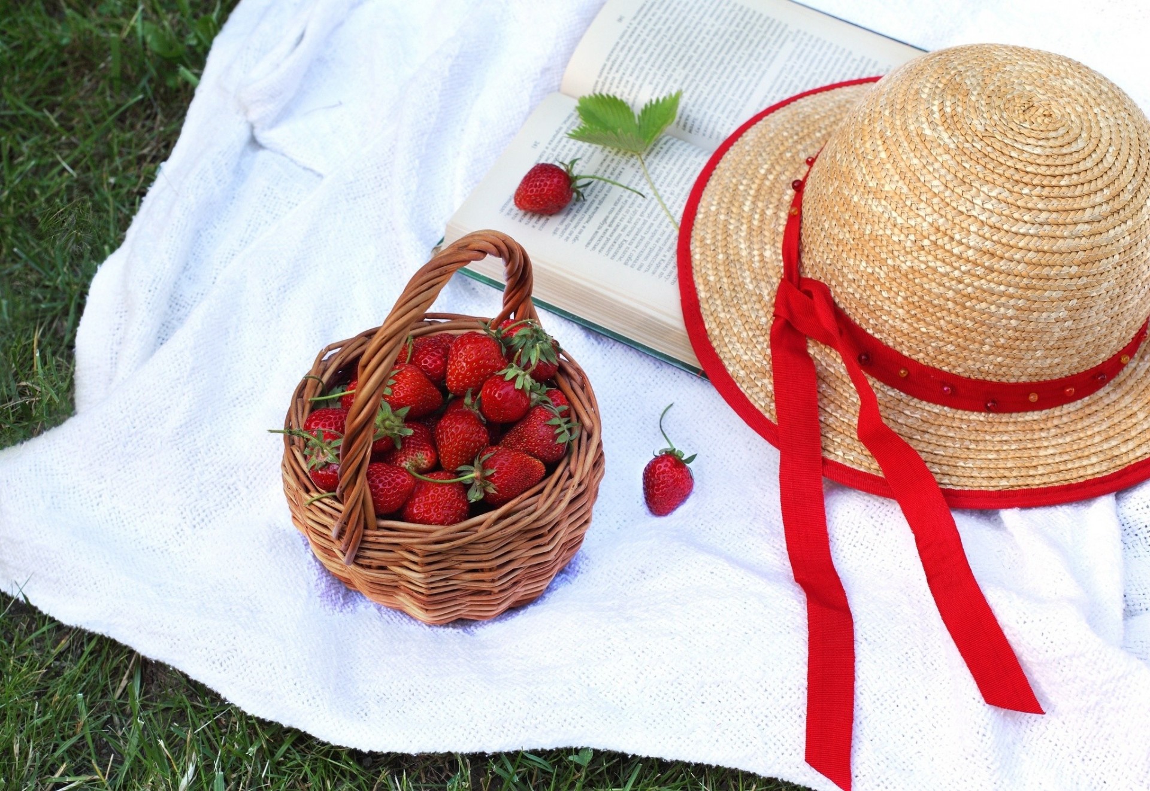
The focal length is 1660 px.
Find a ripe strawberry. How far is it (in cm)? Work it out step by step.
Pixel: (667, 477)
Endpoints: (663, 516), (672, 404)
Apparent size = sqrt((672 - 663)^2 + (516 - 404)^2) = 112 px
Actual size: about 6.7 cm
Distance = focal length * actual size / apparent size = 1660 * 6.7 / 112 = 99.3 cm
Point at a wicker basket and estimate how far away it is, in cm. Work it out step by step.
Pixel: (462, 548)
Endpoints: (428, 262), (452, 620)
Apparent size = sqrt((452 - 428)^2 + (620 - 262)^2) = 359 px
Actual size: about 19.0 cm
Distance = focal length * actual size / apparent size = 1660 * 19.0 / 359 = 87.9 cm
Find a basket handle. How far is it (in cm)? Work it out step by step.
Pixel: (391, 348)
Endpoints: (331, 537), (490, 231)
Apparent size = sqrt((490 - 331)^2 + (537 - 231)^2) = 345 px
Actual size: about 17.1 cm
Distance = focal length * actual size / apparent size = 1660 * 17.1 / 345 = 82.3 cm
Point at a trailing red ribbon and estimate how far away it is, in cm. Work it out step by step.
Pixel: (812, 523)
Endpoints: (798, 183), (849, 785)
Apparent size = sqrt((849 - 798)^2 + (785 - 183)^2) = 604 px
Actual size: about 34.7 cm
Distance = focal length * actual size / apparent size = 1660 * 34.7 / 604 = 95.4 cm
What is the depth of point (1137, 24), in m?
1.15
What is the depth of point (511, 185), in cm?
109.7
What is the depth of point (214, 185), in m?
1.14
